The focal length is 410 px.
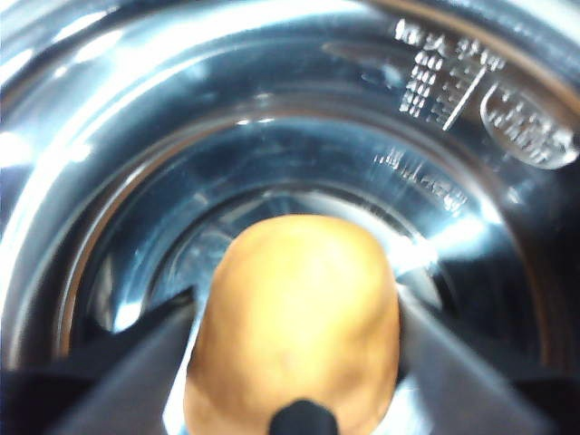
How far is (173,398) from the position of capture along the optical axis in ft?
0.469

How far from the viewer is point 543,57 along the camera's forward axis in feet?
0.321

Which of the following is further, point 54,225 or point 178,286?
point 178,286

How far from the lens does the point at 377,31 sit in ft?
0.362

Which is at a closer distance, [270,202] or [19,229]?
[19,229]

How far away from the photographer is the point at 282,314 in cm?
9.0

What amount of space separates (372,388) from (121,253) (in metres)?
0.109

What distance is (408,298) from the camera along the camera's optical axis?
0.122 metres

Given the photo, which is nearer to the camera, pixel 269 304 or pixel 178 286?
pixel 269 304

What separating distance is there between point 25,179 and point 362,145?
4.33 inches

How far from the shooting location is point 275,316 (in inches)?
3.52

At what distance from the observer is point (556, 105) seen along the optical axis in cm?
10.4

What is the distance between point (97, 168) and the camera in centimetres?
13.8

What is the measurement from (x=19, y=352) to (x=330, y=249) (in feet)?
0.371

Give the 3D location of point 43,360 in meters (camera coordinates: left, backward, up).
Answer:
(0.089, -0.144, -0.051)

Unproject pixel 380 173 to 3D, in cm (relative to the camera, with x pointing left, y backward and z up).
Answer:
(-3.1, -15.3, 1.6)

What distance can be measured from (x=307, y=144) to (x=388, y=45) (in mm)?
48

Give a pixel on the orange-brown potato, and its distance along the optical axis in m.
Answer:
(295,307), 0.090 m
